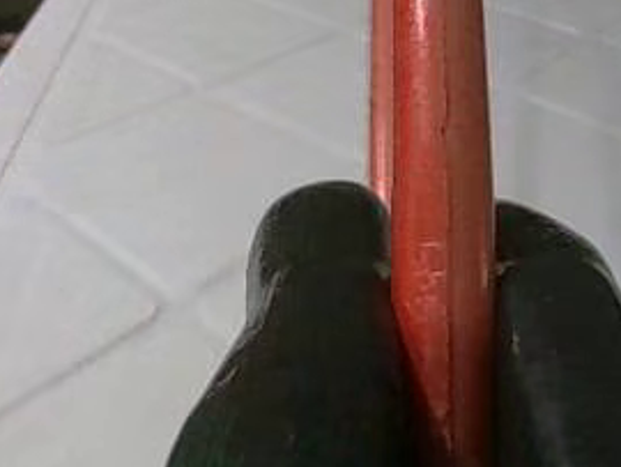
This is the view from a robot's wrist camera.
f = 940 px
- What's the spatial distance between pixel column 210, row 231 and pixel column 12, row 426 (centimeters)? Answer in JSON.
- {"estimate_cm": 10.4}
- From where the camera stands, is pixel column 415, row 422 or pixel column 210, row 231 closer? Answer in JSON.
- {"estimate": "pixel column 415, row 422"}
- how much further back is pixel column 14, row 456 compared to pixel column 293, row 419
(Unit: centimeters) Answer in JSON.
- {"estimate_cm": 17.1}
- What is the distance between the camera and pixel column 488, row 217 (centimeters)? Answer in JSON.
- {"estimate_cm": 7.9}
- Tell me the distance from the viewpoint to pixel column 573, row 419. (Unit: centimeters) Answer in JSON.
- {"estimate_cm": 6.1}
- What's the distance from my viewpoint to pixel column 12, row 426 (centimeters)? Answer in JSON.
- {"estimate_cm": 24.1}
